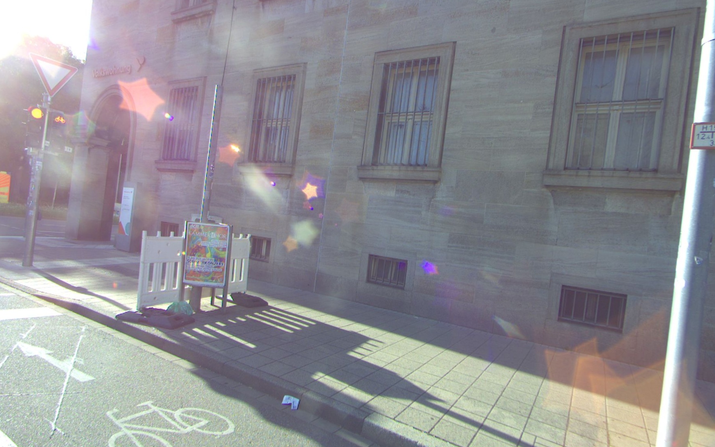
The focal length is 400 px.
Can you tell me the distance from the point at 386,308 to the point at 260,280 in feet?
10.5

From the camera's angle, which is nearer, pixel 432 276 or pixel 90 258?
pixel 432 276

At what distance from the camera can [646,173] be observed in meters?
5.80

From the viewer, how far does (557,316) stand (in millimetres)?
6072

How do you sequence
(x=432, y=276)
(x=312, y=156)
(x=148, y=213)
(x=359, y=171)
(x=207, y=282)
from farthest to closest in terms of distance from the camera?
(x=148, y=213), (x=312, y=156), (x=359, y=171), (x=432, y=276), (x=207, y=282)

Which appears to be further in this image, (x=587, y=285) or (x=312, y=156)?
(x=312, y=156)

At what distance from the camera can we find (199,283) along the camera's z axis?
5715mm

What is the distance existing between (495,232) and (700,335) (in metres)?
3.63

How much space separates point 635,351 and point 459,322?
2.43 meters

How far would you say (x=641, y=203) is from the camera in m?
5.69

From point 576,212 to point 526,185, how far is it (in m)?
0.83

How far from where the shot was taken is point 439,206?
7.16 meters

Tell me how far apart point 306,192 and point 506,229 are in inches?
164

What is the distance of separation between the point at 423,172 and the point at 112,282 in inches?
239

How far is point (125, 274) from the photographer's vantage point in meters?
8.47

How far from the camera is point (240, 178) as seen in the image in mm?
9703

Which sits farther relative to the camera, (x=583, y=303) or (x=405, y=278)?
(x=405, y=278)

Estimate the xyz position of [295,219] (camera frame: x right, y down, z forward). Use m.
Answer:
(-1.36, -0.07, 8.75)

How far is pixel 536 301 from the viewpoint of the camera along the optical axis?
6211mm

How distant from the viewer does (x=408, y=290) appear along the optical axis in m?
7.30

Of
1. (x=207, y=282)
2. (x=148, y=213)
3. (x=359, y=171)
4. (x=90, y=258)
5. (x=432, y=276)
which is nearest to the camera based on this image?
(x=207, y=282)

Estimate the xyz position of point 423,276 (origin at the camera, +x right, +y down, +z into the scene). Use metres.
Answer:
(1.17, 0.92, 7.18)

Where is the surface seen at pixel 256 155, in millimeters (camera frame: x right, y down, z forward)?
(-2442, -1575, 9762)
